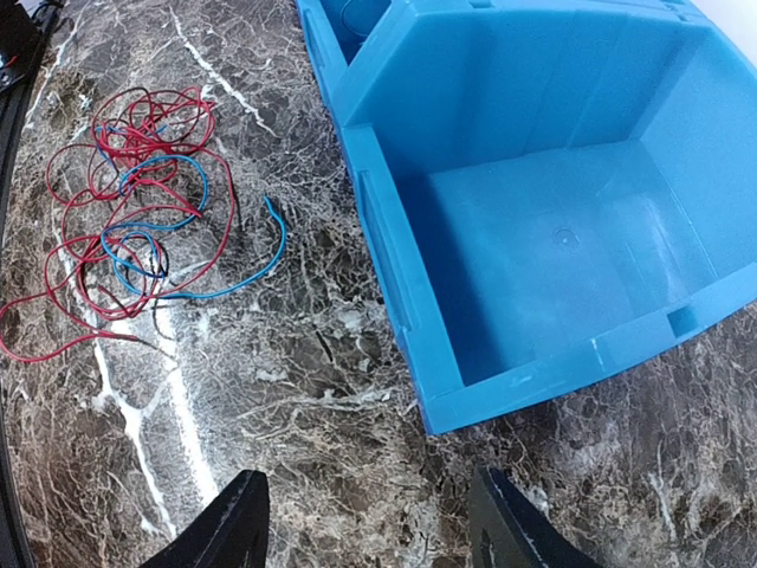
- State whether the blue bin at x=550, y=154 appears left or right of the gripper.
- The answer is right.
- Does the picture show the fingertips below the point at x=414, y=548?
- No.
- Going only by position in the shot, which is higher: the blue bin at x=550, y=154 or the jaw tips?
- In the shot, the blue bin at x=550, y=154 appears higher than the jaw tips.
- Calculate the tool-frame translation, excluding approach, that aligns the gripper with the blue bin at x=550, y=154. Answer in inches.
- Move the gripper 4.7 in to the right and 2.4 in up.
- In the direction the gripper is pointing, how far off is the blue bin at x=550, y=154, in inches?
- It's 7.5 in.
